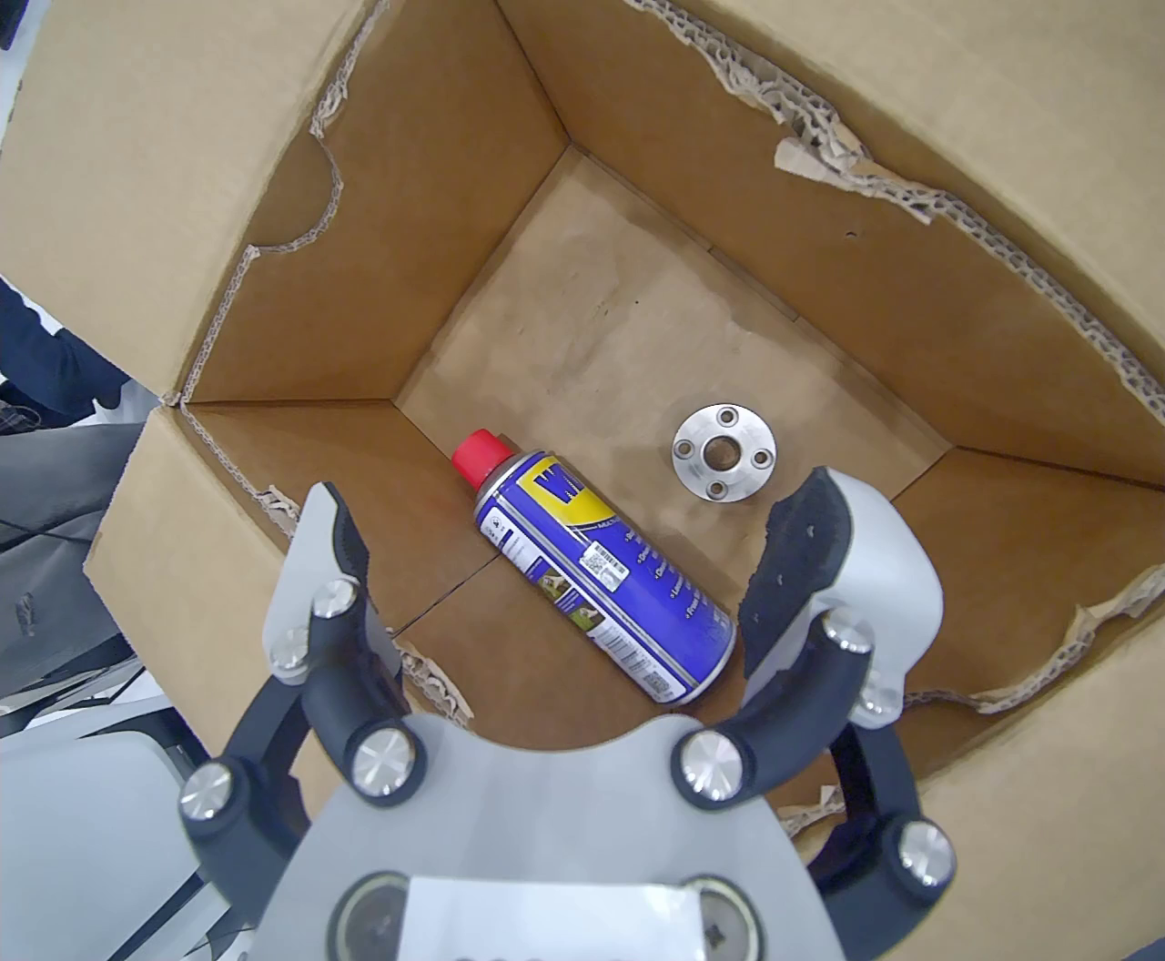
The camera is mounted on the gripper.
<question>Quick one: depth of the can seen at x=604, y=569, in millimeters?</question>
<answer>Maybe 238 millimeters.</answer>
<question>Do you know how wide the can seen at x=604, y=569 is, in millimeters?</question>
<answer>I'd estimate 63 millimeters.</answer>
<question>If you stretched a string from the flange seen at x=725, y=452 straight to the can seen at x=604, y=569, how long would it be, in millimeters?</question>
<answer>Close to 97 millimeters.</answer>
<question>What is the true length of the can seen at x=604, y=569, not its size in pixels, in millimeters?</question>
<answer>It measures roughly 198 millimeters.</answer>
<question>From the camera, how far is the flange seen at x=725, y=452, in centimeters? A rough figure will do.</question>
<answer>25 centimeters or so.</answer>
